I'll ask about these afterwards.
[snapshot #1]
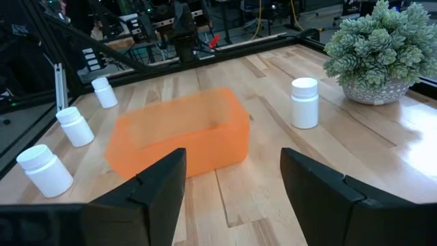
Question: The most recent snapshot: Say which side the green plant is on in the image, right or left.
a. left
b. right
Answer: b.

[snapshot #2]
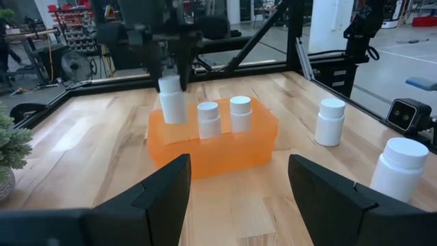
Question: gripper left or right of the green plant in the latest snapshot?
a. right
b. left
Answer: a.

